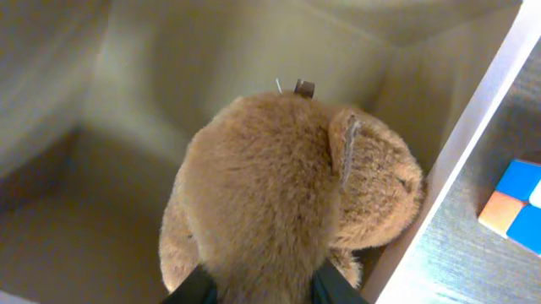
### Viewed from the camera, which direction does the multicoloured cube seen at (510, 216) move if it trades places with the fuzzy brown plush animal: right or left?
Left.

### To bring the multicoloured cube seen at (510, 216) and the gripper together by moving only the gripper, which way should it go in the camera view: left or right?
Right.

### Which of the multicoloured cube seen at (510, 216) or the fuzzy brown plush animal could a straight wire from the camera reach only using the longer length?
The multicoloured cube.

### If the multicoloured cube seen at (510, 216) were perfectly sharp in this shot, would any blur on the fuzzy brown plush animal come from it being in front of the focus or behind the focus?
In front of the focus.

